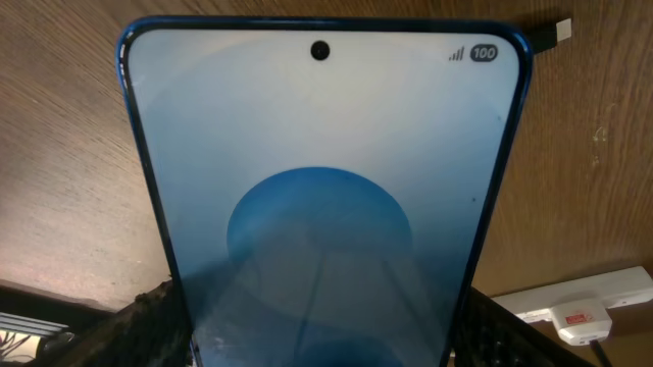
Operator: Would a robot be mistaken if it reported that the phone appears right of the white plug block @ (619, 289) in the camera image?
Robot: yes
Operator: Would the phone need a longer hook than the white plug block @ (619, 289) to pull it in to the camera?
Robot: no
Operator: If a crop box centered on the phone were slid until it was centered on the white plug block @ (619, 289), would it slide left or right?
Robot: right
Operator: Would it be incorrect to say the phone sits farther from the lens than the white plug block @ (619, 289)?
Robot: yes
